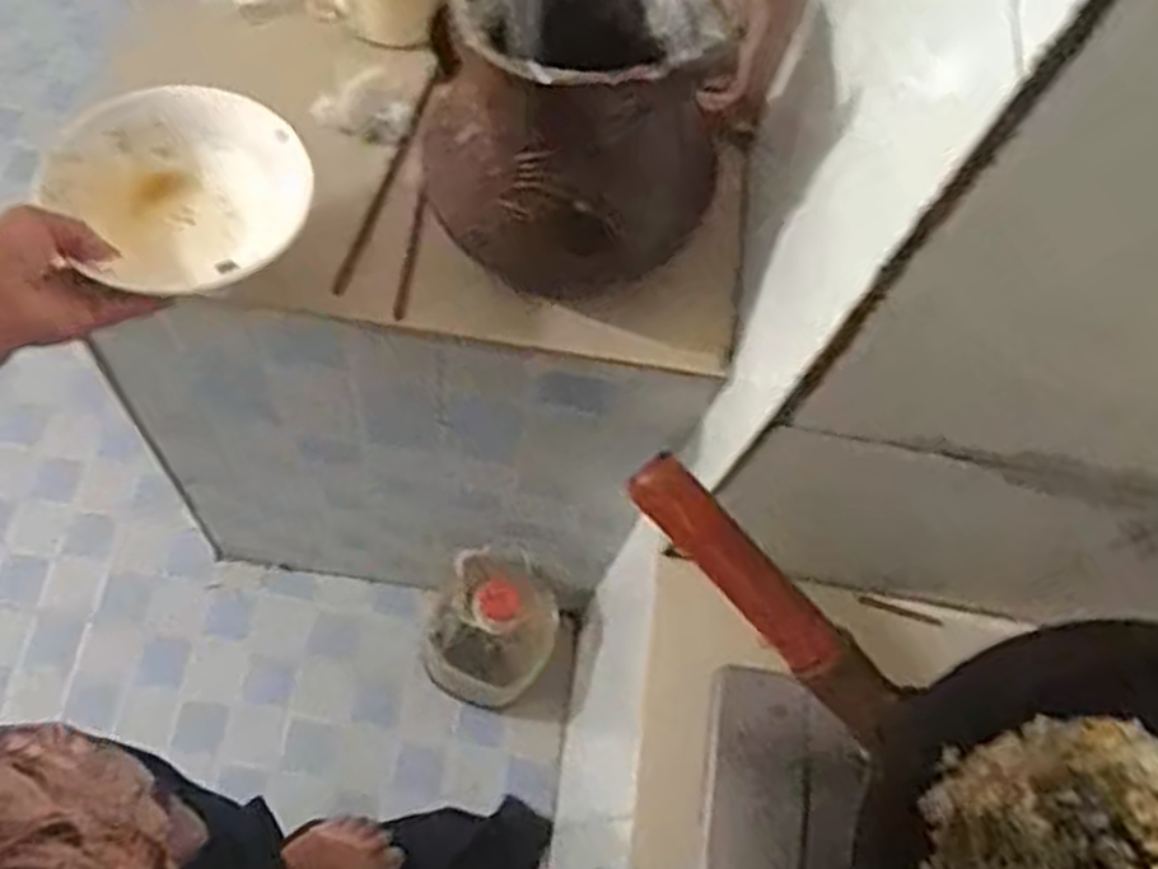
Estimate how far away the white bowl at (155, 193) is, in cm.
69.3
